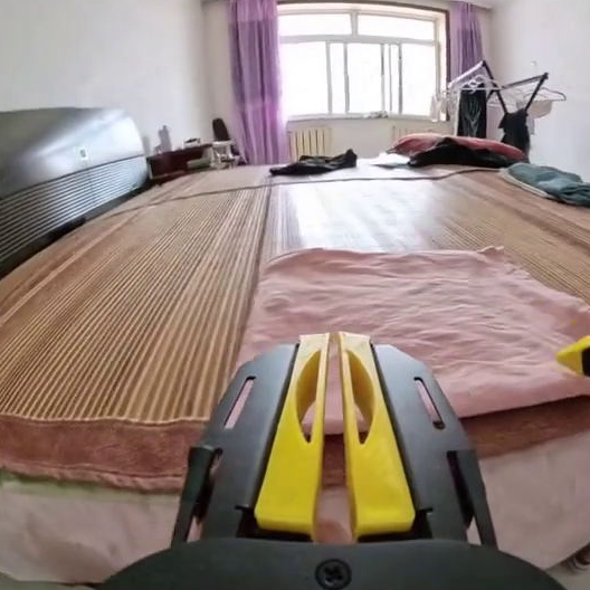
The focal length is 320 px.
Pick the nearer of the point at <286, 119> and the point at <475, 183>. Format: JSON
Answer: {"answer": "point at <475, 183>"}
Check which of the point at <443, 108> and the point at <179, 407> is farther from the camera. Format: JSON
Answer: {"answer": "point at <443, 108>"}
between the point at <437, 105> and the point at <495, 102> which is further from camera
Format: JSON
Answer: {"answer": "point at <437, 105>"}
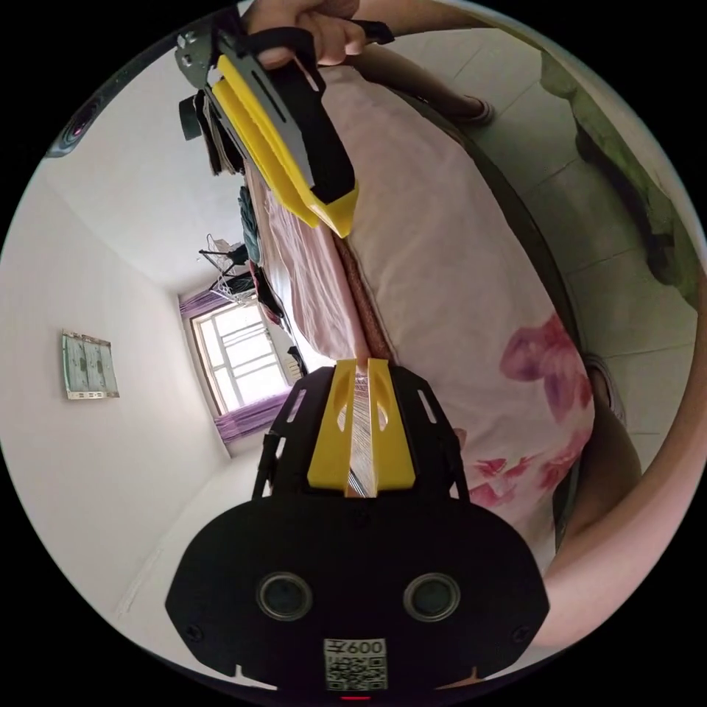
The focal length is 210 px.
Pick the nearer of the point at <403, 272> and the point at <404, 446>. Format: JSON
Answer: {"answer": "point at <404, 446>"}
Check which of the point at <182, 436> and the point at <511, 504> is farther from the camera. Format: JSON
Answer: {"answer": "point at <182, 436>"}
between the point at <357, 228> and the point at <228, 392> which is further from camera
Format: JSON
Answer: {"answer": "point at <228, 392>"}
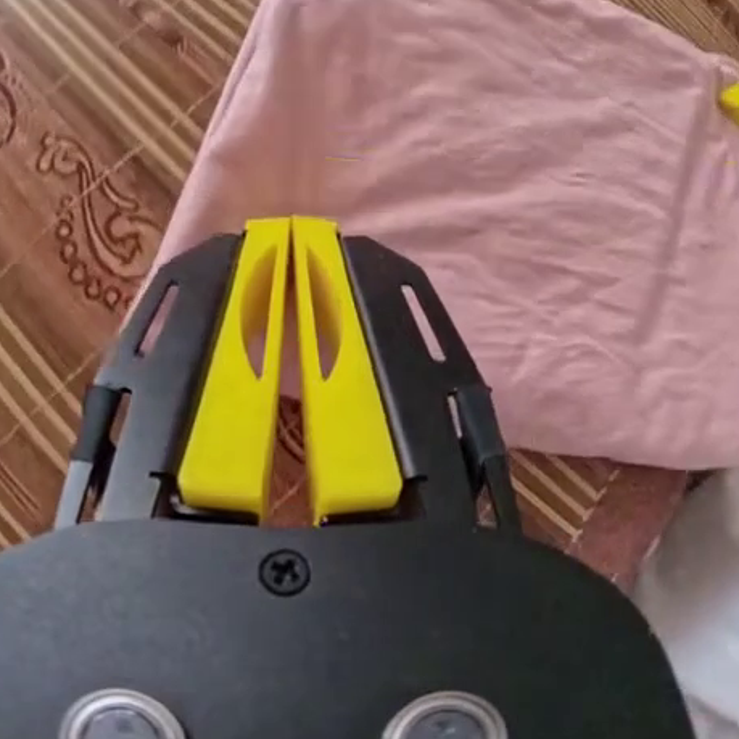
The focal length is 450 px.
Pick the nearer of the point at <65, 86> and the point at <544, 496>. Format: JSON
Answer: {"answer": "point at <65, 86>"}
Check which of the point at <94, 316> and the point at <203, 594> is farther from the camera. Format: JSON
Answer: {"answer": "point at <94, 316>"}
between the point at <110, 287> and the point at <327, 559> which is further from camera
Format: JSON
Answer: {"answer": "point at <110, 287>"}
